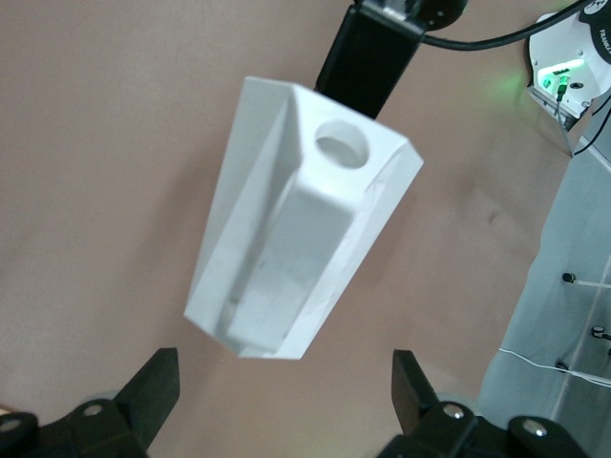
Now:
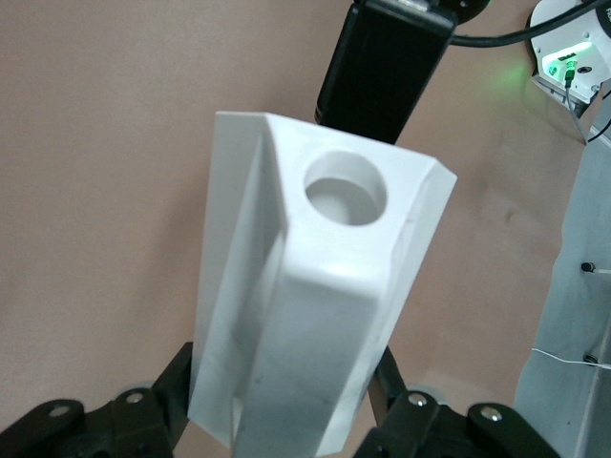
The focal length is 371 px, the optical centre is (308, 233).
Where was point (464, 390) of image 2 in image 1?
[434, 376]
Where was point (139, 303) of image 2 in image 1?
[140, 265]
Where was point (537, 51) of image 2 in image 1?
[535, 63]
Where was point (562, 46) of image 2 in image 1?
[558, 61]
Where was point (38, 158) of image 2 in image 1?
[56, 121]
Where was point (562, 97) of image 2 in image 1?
[554, 110]
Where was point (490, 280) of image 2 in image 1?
[468, 275]
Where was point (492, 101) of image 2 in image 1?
[486, 107]
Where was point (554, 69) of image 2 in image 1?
[548, 82]
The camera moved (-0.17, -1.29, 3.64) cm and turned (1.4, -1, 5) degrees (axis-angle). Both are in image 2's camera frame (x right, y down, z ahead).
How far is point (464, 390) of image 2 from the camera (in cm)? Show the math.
In image 1: (434, 376)
Lens distortion: small
Corrected for the turn = (434, 376) rotated by (-1.4, 1, -5) degrees = (455, 375)
Shift in y = 375 - 390 = -15 px
Pixels from centre = 375 - 233 = 142 px
Depth = (focal length * move down - pixels from centre * move ahead) / shift = (371 * (-1.29) - 142 * 3.64) / (-15) = (-478.59 - 516.88) / (-15) = -995.47 / (-15) = 66.4 cm
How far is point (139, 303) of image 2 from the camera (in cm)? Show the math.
In image 1: (140, 265)
Lens distortion: small
Corrected for the turn = (140, 265) rotated by (-1.4, 1, -5) degrees = (151, 288)
Shift in y = 288 - 303 = -15 px
Pixels from centre = 288 - 233 = 55 px
Depth = (focal length * move down - pixels from centre * move ahead) / shift = (371 * (-1.29) - 55 * 3.64) / (-15) = (-478.59 - 200.2) / (-15) = -678.79 / (-15) = 45.3 cm
